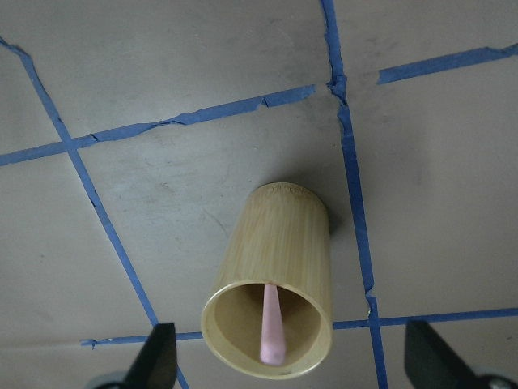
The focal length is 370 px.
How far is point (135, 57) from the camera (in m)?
0.288
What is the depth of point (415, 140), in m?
0.288
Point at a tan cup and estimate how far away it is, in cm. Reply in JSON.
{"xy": [279, 241], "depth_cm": 24.1}
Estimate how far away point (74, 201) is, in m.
0.360
